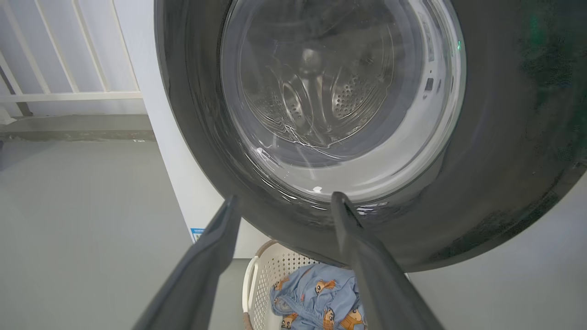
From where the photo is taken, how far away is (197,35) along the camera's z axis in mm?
304

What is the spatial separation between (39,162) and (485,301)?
1726 millimetres

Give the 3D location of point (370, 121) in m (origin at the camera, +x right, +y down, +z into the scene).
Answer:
(0.145, -0.073, 0.419)

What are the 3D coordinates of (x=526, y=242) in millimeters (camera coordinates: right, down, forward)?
(699, 240, 644)

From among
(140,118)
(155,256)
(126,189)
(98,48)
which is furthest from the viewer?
(140,118)

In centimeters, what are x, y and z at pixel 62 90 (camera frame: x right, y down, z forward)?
(-118.7, -37.2, 112.3)

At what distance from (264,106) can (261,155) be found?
9.2 centimetres

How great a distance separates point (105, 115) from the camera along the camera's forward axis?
1281 millimetres

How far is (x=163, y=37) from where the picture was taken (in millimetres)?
290

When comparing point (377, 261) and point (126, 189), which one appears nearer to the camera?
point (377, 261)

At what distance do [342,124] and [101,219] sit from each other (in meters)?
0.805

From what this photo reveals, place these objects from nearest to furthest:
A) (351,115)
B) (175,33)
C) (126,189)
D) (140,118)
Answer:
(175,33) < (351,115) < (126,189) < (140,118)

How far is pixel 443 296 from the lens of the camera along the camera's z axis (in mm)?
515

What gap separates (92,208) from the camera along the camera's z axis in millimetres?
759

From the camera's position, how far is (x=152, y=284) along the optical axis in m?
0.537

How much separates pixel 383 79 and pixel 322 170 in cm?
19.9

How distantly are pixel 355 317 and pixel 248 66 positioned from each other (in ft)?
1.551

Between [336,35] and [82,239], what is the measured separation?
2.827 feet

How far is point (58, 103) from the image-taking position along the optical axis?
1.224m

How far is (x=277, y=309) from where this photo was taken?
1.571 feet

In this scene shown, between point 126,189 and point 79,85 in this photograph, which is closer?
point 126,189

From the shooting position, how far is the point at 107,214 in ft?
2.404

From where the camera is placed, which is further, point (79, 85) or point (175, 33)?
point (79, 85)
